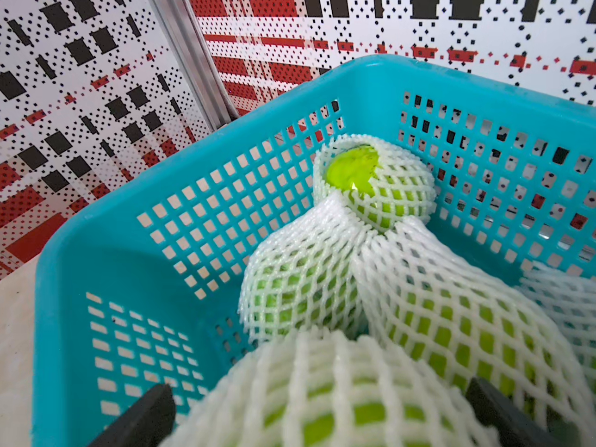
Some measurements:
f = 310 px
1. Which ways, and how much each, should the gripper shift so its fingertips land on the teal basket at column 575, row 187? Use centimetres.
right by 14.2 / up by 3.1 / forward by 9.9
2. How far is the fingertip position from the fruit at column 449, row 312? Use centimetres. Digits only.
6.7
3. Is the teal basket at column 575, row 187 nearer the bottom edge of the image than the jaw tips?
no
